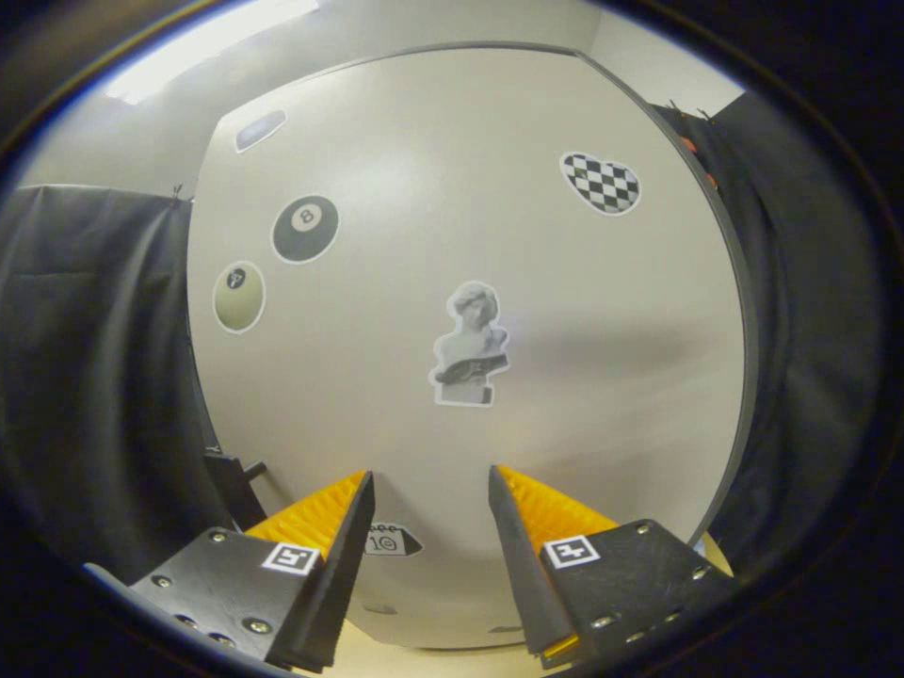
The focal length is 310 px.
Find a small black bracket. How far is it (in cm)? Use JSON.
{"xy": [234, 476], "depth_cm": 11.5}
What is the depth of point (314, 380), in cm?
13.8
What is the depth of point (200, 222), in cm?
13.8
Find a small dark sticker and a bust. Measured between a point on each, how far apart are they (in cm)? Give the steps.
Small dark sticker: at (391, 540), depth ≈ 14.3 cm
Bust: at (471, 347), depth ≈ 13.1 cm
Difference across the image ≈ 13.2 cm
Depth difference = 14.3 - 13.1 = 1.2 cm
Straight-line distance = sqrt(difference across the image^2 + depth difference^2) = sqrt(13.2^2 + 1.2^2) = 13.3 cm
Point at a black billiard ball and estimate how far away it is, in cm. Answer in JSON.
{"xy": [305, 229], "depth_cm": 13.2}
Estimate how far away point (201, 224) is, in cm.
13.7
